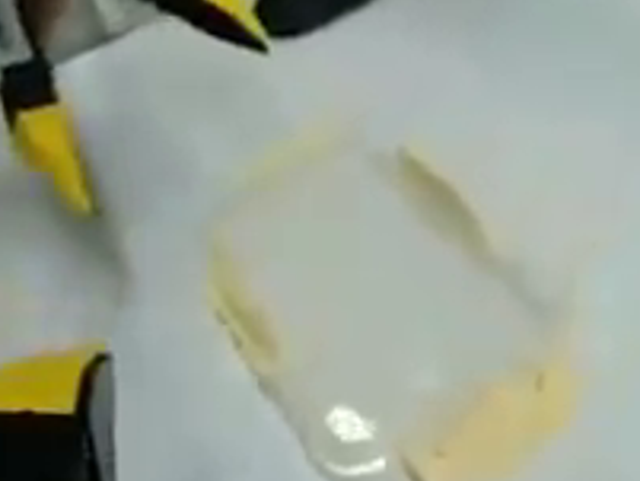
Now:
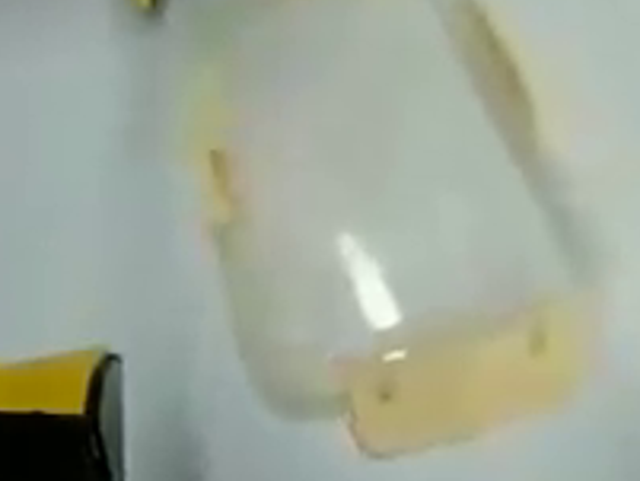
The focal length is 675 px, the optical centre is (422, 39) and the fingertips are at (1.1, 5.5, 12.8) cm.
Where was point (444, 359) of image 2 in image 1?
[479, 412]
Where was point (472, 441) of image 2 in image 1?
[517, 465]
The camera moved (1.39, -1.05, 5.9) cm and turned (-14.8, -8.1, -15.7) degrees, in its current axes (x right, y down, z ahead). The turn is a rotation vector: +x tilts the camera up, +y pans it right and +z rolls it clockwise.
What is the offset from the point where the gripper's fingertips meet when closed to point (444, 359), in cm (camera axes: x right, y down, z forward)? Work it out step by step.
In image 1: (479, 412)
Lens distortion: too large to triangulate
Depth ≈ 17.3 cm
Right of the camera ≈ 0.6 cm
Down from the camera ≈ 8.9 cm
From the fingertips = (right, down, depth) - fingertips = (0.6, 8.9, 17.3) - (1.1, 5.5, 12.8) = (-0.5, 3.4, 4.5) cm
Is that point where the fingertips would close? no
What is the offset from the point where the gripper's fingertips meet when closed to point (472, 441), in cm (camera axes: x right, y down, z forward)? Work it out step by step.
In image 1: (517, 465)
Lens distortion: too large to triangulate
Depth ≈ 15.5 cm
Right of the camera ≈ 1.3 cm
Down from the camera ≈ 10.6 cm
From the fingertips = (right, down, depth) - fingertips = (1.3, 10.6, 15.5) - (1.1, 5.5, 12.8) = (0.2, 5.1, 2.7) cm
Is that point where the fingertips would close? no
